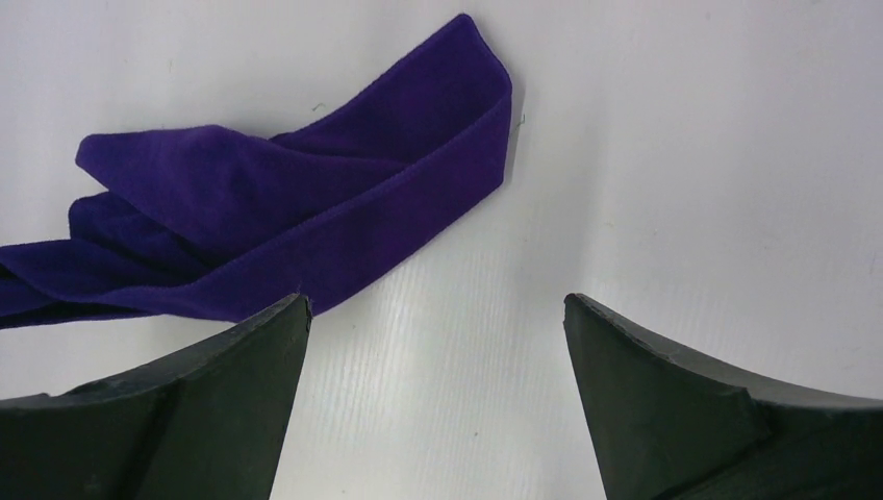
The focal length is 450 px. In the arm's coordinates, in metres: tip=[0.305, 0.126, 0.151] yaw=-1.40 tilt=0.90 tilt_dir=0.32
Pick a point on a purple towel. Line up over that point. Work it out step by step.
Purple towel: at (237, 219)
Going straight down, the gripper lands at: (477, 277)
Error right in the picture ≈ -0.143 m
Error up in the picture ≈ 0.036 m
Picture right, in the arm's axes = (cos(yaw), sin(yaw)) = (cos(-1.40), sin(-1.40)) = (0.170, -0.985)
Picture up, in the arm's axes = (-sin(yaw), cos(yaw)) = (0.985, 0.170)
Move = error right × picture right + error up × picture up = -0.143 × (0.170, -0.985) + 0.036 × (0.985, 0.170) = (0.011, 0.147) m
Target = tip + move = (0.305, 0.126) + (0.011, 0.147) = (0.316, 0.273) m
Length of the move = √(0.011² + 0.147²) = 0.147 m
Lined up before the move (within 0.02 m)? 0.147 ≥ 0.02, so no
